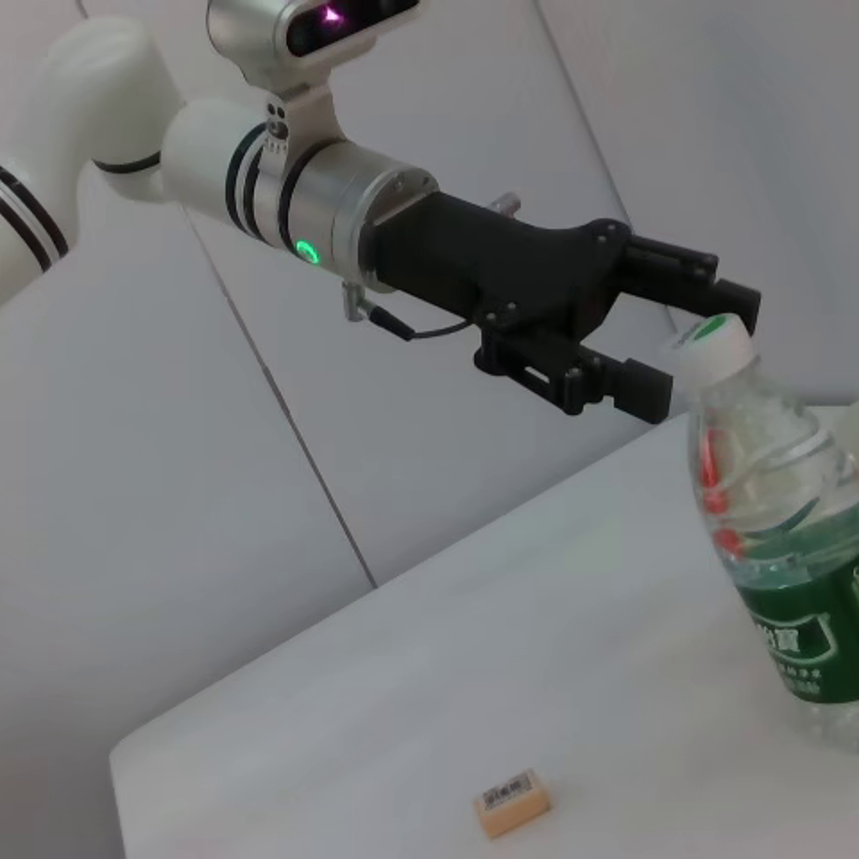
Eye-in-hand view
If a scanner swept across the photo starting from its right edge, which would it reach first, the tan eraser or the bottle at 791,519?
The bottle.
With image rows numbered from the top starting at zero, is the row number of the tan eraser smaller than that of the bottle at 791,519?
No.
Taking the top-left corner as the origin, which would have the minimum y pixel coordinate, the tan eraser or the bottle at 791,519?
The bottle.
Is the bottle at 791,519 the wrong answer to 'which is more to the left in this image, the bottle at 791,519 or the tan eraser?'
Yes.
If you moved each item into the custom-cut foam slot meant for the other, which would drop in easily, the bottle at 791,519 or the tan eraser?
The tan eraser.
